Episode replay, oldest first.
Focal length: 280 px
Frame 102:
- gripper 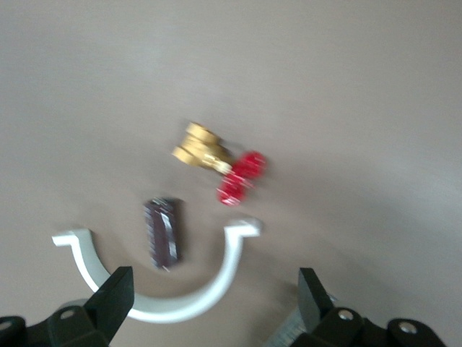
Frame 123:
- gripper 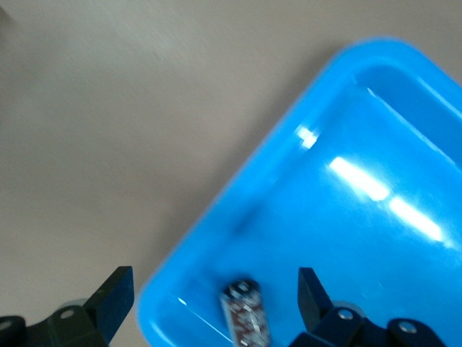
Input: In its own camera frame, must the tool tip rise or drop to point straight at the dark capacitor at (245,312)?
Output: down
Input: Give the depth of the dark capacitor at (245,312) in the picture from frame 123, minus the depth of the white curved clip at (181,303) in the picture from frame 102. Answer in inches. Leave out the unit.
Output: -3
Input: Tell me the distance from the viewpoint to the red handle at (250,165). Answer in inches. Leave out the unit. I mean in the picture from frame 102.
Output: 9
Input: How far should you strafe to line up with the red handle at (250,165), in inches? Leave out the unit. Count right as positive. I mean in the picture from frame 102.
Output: 1
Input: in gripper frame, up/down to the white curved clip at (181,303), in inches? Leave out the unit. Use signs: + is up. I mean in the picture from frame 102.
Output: -3
